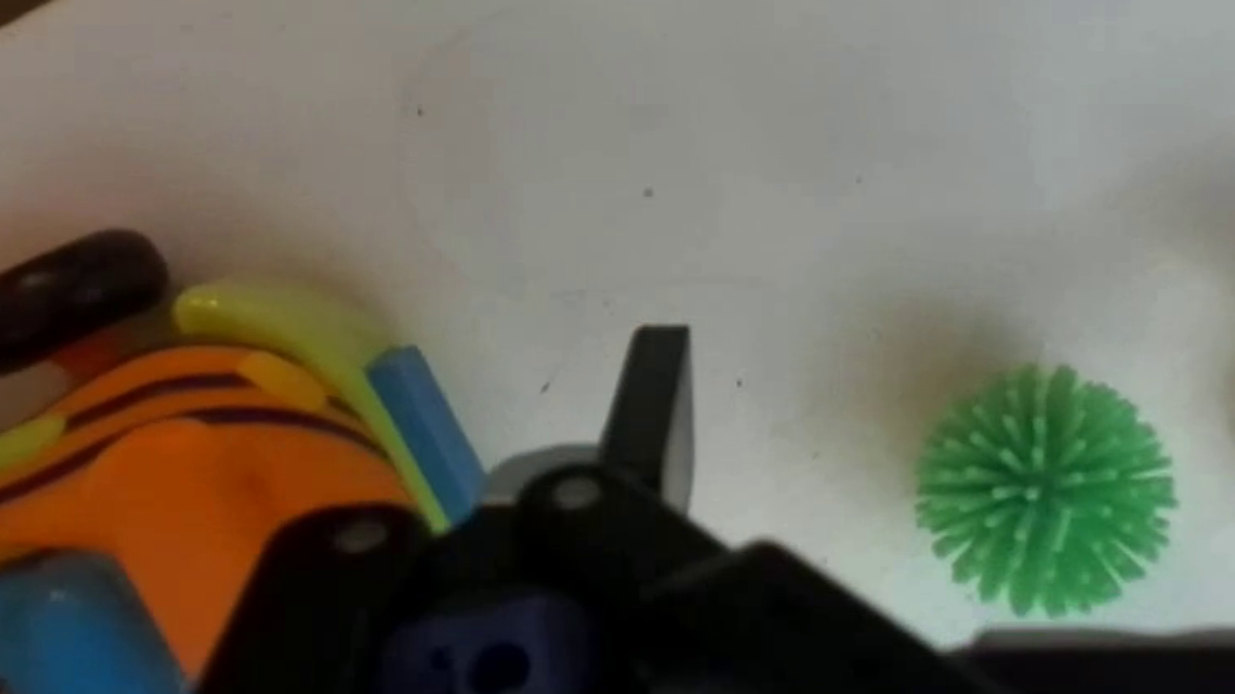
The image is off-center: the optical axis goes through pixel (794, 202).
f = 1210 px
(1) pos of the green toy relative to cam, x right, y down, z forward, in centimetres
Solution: 3.8, 4.3, 18.1
